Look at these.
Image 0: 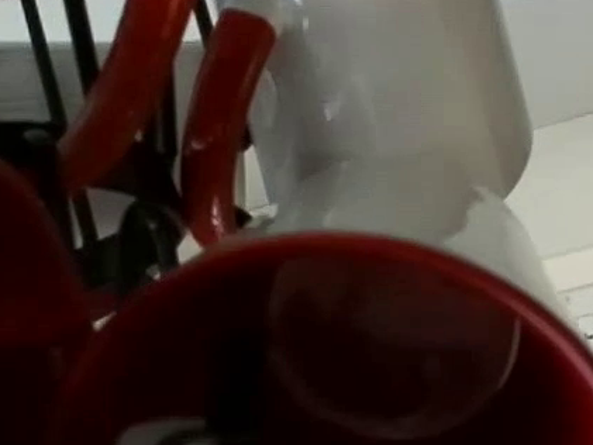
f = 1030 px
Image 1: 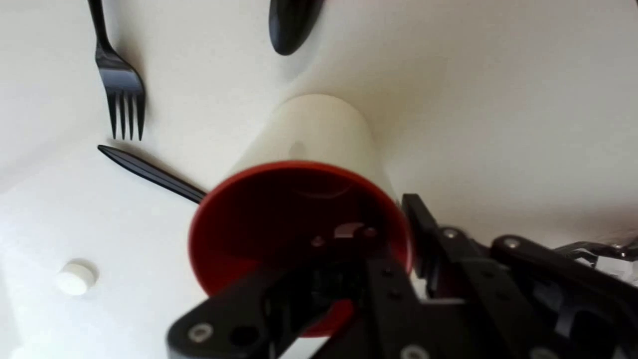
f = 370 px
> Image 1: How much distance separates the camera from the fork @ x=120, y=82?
21.8cm, roughly.
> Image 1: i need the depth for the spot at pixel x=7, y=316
34.5cm.
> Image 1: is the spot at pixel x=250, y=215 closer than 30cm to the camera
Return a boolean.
true
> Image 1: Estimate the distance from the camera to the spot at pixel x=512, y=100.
21.4cm from the camera.
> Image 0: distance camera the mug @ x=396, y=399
Its depth is about 20.8cm.
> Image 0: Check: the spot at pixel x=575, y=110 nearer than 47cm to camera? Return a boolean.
false
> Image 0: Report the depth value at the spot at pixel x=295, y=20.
Roughly 25.3cm.
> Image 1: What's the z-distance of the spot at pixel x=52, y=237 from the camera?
It's roughly 29.2cm from the lens.
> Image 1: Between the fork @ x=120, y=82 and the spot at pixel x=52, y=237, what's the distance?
~15.9cm
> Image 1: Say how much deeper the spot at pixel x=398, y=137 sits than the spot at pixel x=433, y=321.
About 14.1cm.
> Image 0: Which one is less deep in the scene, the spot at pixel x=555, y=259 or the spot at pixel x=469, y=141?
The spot at pixel x=469, y=141 is closest.
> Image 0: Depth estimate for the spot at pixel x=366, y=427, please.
Approximately 20.8cm.
